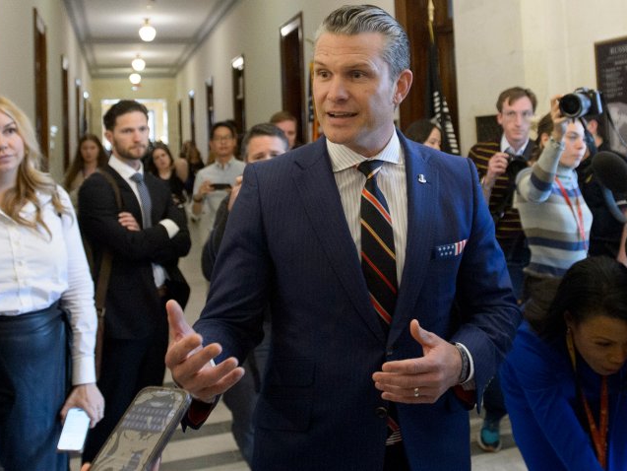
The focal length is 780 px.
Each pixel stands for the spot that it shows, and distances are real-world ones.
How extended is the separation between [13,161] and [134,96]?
95.2 feet

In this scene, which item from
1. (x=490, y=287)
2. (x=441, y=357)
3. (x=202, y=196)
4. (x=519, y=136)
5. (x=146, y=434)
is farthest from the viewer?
(x=202, y=196)

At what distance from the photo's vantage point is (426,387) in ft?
4.84

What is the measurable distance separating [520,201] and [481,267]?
7.04 ft

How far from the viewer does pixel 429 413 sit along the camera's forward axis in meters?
1.67

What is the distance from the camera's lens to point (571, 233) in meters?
3.63

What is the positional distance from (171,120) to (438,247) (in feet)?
93.4

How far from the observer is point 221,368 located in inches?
55.3

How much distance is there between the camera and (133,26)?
1889cm

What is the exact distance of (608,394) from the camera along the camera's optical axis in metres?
2.42

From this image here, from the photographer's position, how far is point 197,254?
13.2 meters

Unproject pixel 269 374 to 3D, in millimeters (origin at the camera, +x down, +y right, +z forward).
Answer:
(303, -96, 1699)

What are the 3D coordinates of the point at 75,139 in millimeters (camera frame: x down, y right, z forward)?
(-1837, -4554, 15100)

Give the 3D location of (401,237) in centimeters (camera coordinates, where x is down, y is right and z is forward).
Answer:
(1, 19, 169)

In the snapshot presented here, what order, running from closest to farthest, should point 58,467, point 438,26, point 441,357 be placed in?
point 441,357
point 58,467
point 438,26

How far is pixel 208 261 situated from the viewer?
3.41 m

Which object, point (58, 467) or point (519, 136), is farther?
point (519, 136)

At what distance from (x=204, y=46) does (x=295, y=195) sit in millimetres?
18625

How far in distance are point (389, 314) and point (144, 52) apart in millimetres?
23127

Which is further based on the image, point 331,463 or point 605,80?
point 605,80

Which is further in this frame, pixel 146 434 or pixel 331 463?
pixel 331 463

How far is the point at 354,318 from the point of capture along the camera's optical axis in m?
1.62

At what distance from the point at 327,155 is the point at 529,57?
4.47 metres
